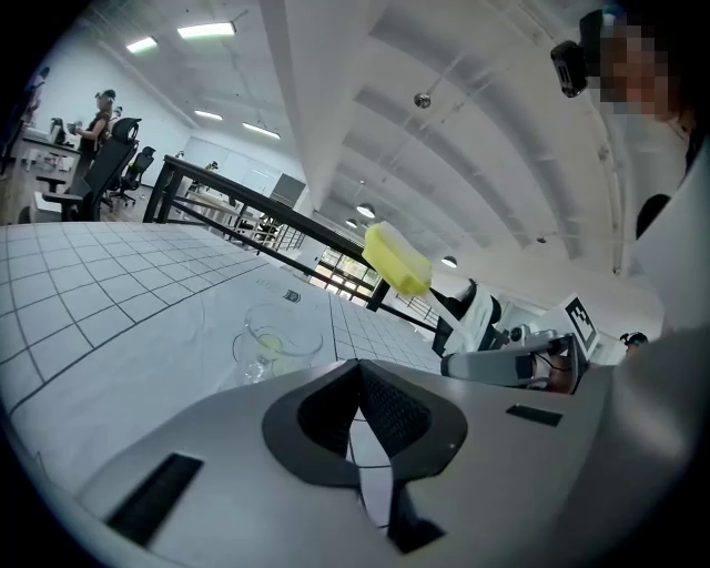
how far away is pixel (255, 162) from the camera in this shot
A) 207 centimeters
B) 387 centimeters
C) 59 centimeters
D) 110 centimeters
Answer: B)
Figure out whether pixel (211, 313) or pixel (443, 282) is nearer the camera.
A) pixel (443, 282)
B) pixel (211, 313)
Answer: B)
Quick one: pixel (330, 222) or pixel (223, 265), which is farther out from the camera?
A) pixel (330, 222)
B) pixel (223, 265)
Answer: A)
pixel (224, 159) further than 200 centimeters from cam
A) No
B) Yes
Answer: B)
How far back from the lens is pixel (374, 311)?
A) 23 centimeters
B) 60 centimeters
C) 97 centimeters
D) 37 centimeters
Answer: C)
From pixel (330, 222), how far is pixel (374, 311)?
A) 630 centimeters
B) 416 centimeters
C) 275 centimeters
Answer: A)
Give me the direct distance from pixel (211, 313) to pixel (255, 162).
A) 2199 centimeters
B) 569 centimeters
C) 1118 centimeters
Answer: B)
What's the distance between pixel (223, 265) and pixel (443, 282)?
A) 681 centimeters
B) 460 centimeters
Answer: A)
